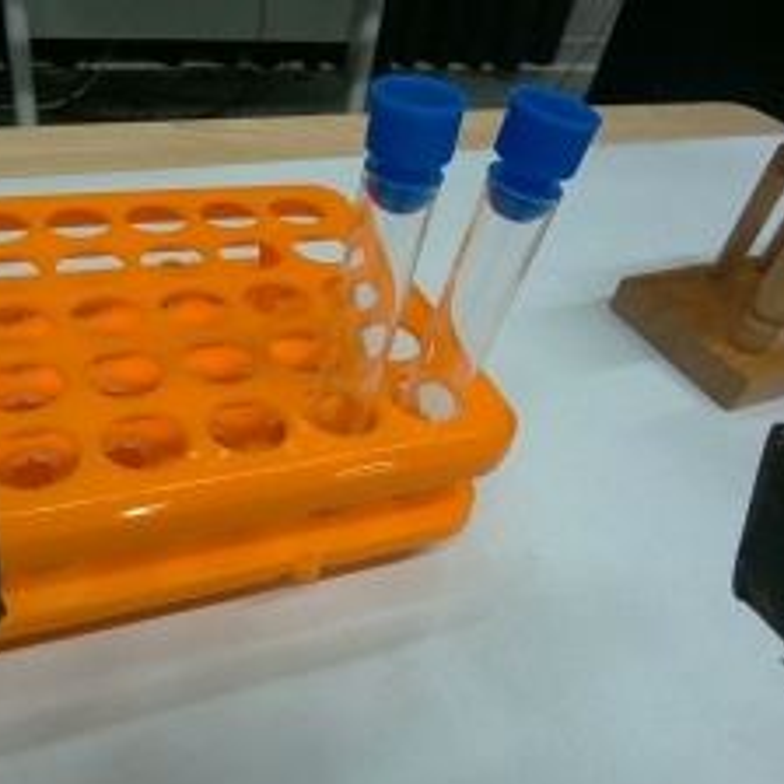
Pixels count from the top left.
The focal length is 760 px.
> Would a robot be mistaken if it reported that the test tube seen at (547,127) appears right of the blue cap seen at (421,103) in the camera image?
no
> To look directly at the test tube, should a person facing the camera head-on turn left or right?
left
